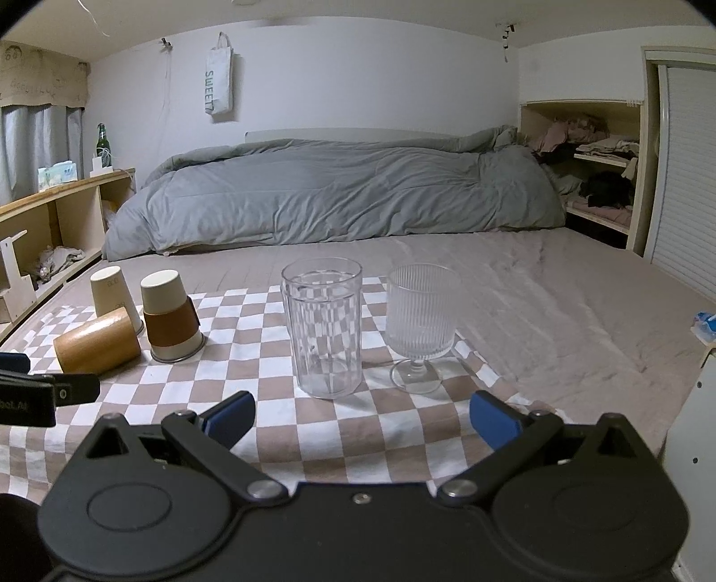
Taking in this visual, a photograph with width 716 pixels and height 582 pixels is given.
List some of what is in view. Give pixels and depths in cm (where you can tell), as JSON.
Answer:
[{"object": "clear mug", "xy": [325, 327]}, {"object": "wooden cup", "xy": [96, 343], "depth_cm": 31.7}, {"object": "stemmed glass", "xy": [421, 323]}]

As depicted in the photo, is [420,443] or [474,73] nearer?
[420,443]

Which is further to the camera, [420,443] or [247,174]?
[247,174]

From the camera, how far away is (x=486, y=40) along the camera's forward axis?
1.20 meters

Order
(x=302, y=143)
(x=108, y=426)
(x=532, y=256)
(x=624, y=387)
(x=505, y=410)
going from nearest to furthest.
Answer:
(x=108, y=426) → (x=505, y=410) → (x=624, y=387) → (x=532, y=256) → (x=302, y=143)

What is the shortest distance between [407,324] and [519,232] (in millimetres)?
1106

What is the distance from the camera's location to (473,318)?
63.2 cm

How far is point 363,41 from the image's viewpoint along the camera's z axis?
1.13 meters

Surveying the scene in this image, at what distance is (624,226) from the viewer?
99.2 cm

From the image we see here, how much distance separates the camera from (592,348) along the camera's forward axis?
0.51m

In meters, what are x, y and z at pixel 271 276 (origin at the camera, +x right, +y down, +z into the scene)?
(-0.241, -0.090, 0.832)

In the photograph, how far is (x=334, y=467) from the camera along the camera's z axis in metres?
0.28

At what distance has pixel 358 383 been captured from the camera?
1.130 feet

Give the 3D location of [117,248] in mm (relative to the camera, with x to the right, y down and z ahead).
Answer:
(-851, -218, 901)

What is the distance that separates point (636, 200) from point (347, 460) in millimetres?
1293

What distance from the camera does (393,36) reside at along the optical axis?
113.7 cm

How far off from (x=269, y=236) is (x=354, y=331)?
0.85 metres

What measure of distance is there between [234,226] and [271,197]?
161mm
